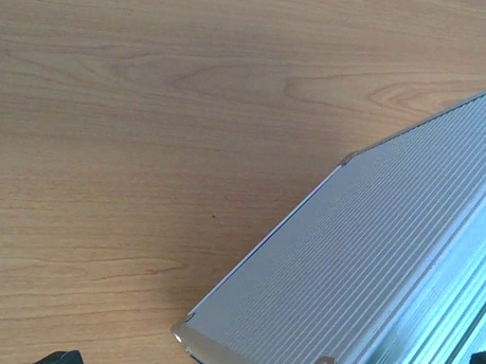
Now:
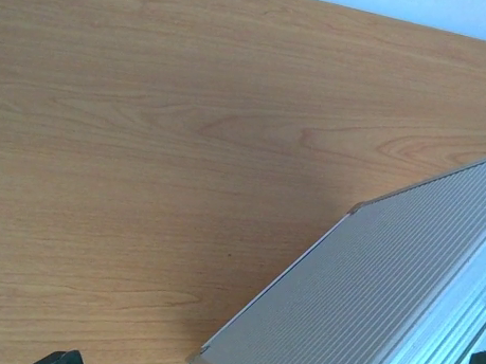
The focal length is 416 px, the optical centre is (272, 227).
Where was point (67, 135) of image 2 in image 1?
[24, 93]
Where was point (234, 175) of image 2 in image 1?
[214, 130]
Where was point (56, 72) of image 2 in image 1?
[6, 21]
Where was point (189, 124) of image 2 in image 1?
[161, 76]
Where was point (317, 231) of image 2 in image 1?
[306, 187]
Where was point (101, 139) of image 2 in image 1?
[63, 95]
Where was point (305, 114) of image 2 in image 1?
[288, 62]
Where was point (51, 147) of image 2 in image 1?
[7, 106]
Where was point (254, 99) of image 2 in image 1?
[232, 47]
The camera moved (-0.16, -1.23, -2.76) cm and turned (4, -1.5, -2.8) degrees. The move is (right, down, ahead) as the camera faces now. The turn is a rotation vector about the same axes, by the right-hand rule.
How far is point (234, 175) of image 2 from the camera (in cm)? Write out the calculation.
In image 1: (214, 130)
Lens distortion: small
Without the rotation = (214, 130) rotated by (-4, 1.5, 2.8) degrees = (230, 158)
Parallax in y = 158 − 175 = -17 px
Pixels from centre = 158 − 227 = -69 px
Depth = (focal length × move down − pixels from centre × move ahead) ÷ parallax = (416 × (-1.23) − (-69) × (-2.76)) ÷ (-17) = (-511.68 − 190.44) ÷ (-17) = -702.12 ÷ (-17) = 41.3 cm
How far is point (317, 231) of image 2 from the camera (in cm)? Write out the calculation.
In image 1: (306, 187)
Lens distortion: small
Without the rotation = (306, 187) rotated by (-4, 1.5, 2.8) degrees = (318, 218)
Parallax in y = 218 − 231 = -13 px
Pixels from centre = 218 − 227 = -9 px
Depth = (focal length × move down − pixels from centre × move ahead) ÷ parallax = (416 × (-1.23) − (-9) × (-2.76)) ÷ (-13) = (-511.68 − 24.84) ÷ (-13) = -536.52 ÷ (-13) = 41.3 cm
